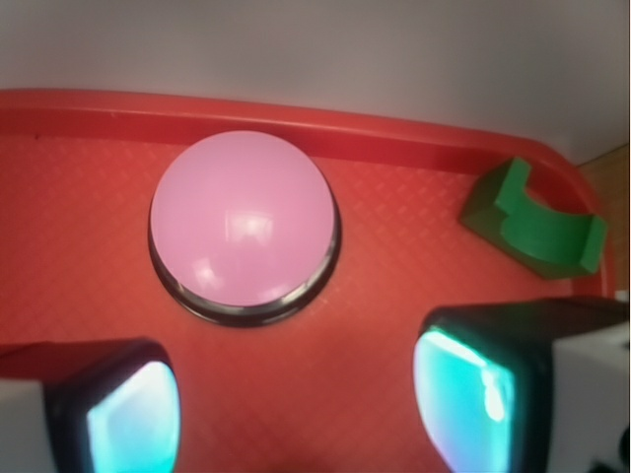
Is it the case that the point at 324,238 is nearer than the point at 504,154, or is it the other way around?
the point at 324,238

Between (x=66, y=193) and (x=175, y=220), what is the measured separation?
75 millimetres

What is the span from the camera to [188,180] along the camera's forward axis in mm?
121

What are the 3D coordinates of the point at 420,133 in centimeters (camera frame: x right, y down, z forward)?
(5.9, -5.2, 15.5)

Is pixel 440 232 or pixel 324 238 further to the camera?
pixel 440 232

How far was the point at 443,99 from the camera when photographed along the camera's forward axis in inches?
5.56

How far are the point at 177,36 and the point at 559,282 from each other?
21.6 centimetres

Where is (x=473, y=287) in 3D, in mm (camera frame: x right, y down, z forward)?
(86, 23, 158)

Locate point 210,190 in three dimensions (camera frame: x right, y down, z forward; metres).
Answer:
(-0.033, -0.019, 0.120)

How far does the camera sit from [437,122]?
0.156 m

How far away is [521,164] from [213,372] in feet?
0.542

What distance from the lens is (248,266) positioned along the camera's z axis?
11.7 centimetres

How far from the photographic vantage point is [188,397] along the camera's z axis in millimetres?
136

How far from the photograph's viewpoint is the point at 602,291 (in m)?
0.153

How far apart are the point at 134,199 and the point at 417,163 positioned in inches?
5.54

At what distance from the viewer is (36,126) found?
0.491 feet

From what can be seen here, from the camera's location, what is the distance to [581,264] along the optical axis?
0.448 ft

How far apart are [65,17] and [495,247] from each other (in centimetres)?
21.3

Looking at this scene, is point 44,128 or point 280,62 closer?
point 280,62

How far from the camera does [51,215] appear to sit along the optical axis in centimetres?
14.7

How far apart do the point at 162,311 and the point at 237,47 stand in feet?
0.374
